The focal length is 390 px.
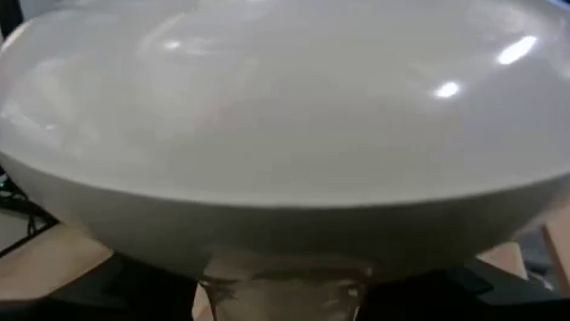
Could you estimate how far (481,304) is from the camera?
0.191ft

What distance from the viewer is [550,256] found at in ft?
2.076

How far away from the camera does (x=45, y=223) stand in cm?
73.3

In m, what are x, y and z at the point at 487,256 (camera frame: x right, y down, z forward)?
(0.306, 0.146, 0.621)

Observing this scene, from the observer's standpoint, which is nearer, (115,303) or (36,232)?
(115,303)

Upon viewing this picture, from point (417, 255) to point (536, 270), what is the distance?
2.154 feet

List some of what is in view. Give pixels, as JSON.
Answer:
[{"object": "white globe", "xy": [306, 109]}]

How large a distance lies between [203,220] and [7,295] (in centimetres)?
65.1

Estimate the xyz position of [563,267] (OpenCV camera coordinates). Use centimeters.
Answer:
(39.4, 15.2, 58.9)

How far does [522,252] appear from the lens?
64.1cm

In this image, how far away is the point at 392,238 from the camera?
5.7cm

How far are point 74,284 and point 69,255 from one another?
674 mm

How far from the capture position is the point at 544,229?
0.699 meters

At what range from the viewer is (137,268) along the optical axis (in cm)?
6.8

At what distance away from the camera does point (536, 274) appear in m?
0.591

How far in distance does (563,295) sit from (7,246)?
0.885 m
